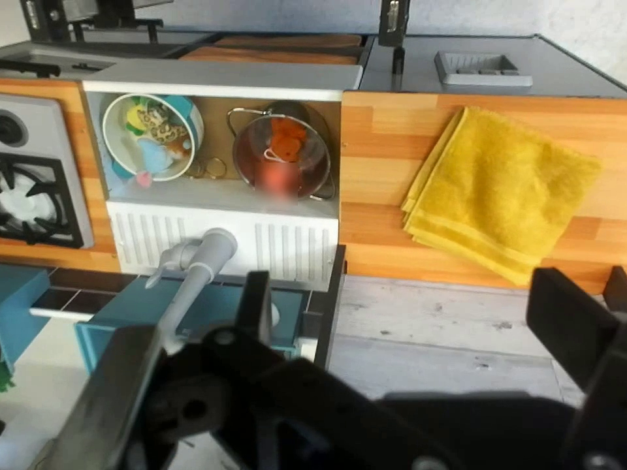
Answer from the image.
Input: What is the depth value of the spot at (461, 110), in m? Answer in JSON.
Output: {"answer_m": 0.510}
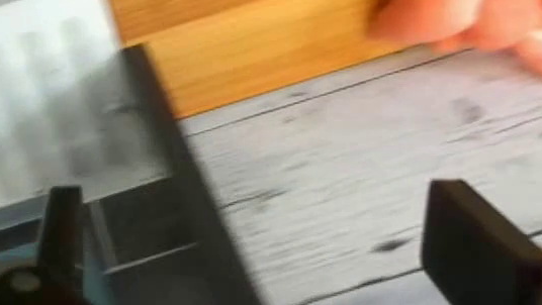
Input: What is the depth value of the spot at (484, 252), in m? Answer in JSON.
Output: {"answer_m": 0.140}
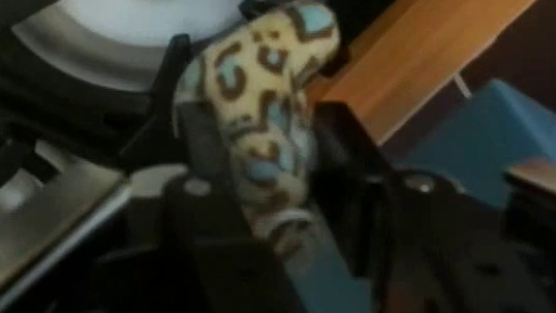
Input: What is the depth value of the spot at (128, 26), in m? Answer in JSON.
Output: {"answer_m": 0.213}
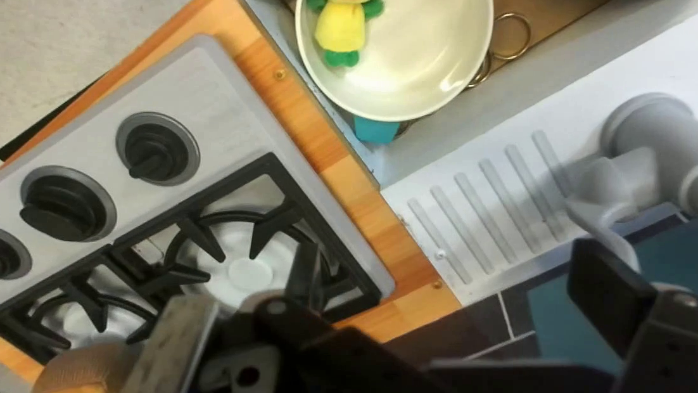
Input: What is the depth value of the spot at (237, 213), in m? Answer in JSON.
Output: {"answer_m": 0.295}
